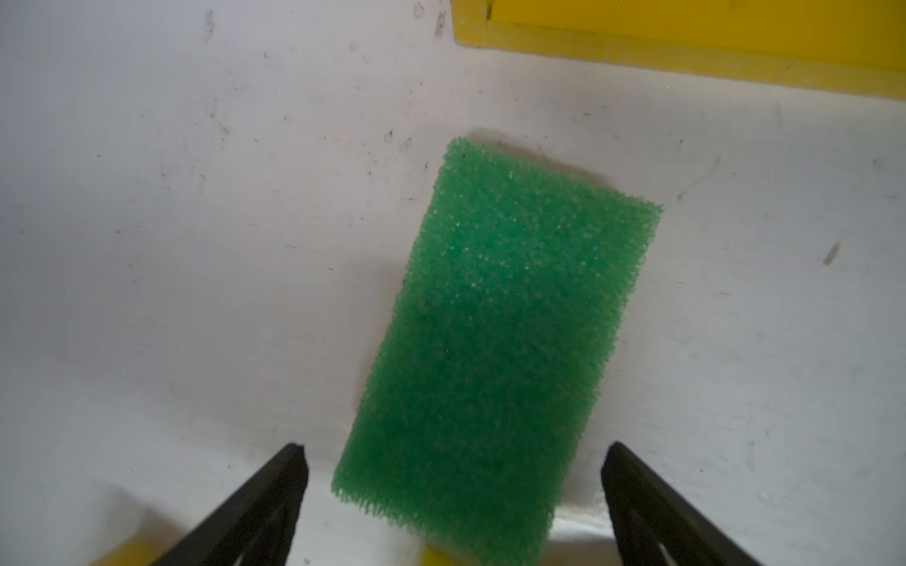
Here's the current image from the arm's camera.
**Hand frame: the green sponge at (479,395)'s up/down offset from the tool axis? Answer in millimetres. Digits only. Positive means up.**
13

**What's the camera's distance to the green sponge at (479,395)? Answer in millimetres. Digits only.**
97

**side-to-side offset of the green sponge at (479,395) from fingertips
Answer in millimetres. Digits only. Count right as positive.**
10

